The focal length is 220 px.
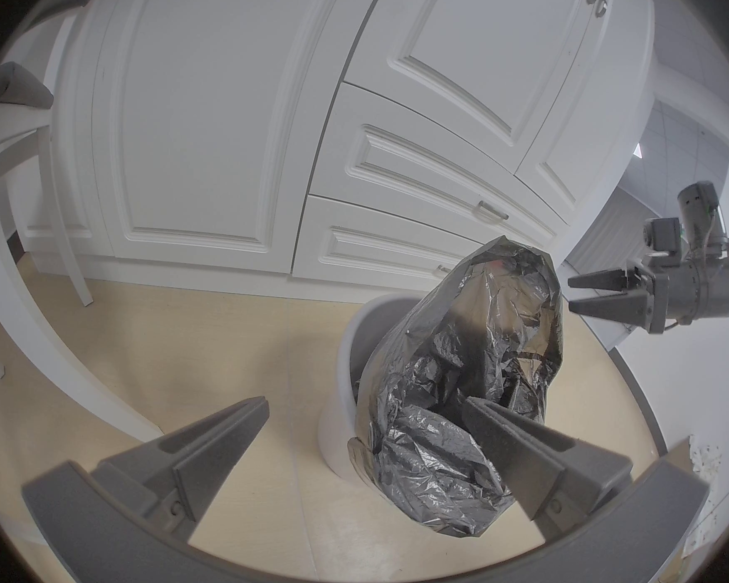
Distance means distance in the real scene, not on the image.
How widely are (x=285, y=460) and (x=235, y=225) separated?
399 millimetres

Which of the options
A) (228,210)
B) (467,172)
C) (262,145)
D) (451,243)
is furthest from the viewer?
(451,243)

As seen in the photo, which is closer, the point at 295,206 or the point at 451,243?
the point at 295,206

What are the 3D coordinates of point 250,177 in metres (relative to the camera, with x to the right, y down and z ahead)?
(-0.179, -0.181, 0.293)

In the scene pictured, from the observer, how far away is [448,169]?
1.166 ft

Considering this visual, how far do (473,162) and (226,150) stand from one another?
42.9 cm

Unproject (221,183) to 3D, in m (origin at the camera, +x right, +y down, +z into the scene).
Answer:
(-0.228, -0.174, 0.284)

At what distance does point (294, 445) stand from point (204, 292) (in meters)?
0.377

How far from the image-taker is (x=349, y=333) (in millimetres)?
190

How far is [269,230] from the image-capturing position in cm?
36.8

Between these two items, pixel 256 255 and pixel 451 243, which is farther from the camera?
pixel 451 243

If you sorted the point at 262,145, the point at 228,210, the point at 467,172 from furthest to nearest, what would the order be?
the point at 467,172 > the point at 228,210 > the point at 262,145

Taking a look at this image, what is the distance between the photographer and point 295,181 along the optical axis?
31.8cm

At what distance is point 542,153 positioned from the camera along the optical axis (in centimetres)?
34.9

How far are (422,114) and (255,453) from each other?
0.589m

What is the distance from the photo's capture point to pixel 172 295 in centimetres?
38.4

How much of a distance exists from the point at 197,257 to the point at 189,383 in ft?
0.777

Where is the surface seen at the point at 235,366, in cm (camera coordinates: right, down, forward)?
(-23.4, 13.6, 34.4)

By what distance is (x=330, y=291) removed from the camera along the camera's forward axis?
518 mm

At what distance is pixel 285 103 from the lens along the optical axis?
23.1cm

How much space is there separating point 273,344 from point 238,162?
0.334 metres

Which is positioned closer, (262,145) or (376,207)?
(262,145)

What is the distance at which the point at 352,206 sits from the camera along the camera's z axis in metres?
0.374
